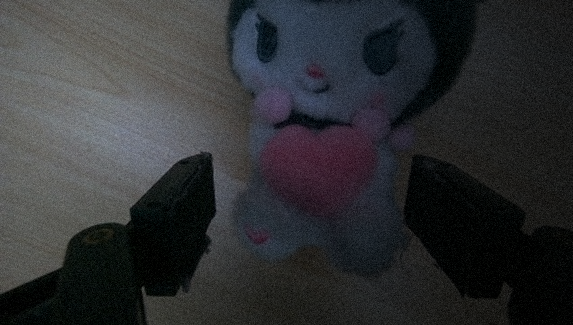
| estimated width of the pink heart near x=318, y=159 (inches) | 1 |
